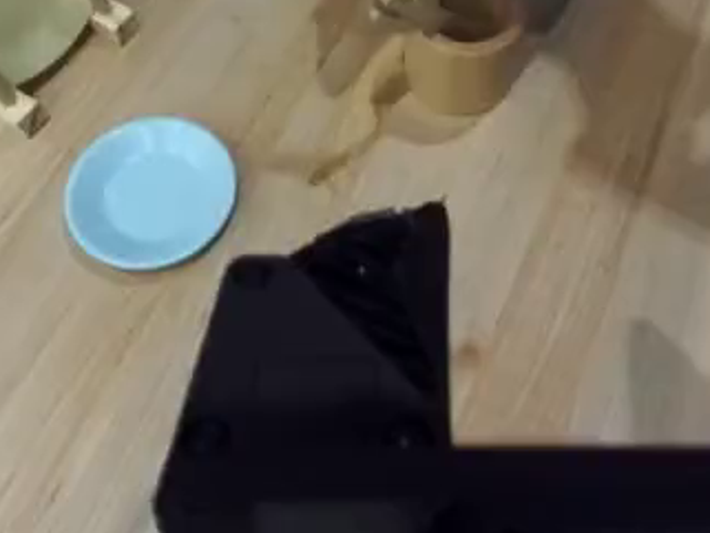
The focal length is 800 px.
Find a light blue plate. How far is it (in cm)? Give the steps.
Pixel: (151, 189)
Endpoints: (65, 193), (235, 193)
Size in the image = 235 - 65 = 170 px
Actual size: about 7.8 cm
Depth = focal length * actual size / size in the image = 800 * 7.8 / 170 = 36.7 cm
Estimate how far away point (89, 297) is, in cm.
36.8
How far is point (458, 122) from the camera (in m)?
0.421
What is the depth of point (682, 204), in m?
0.408
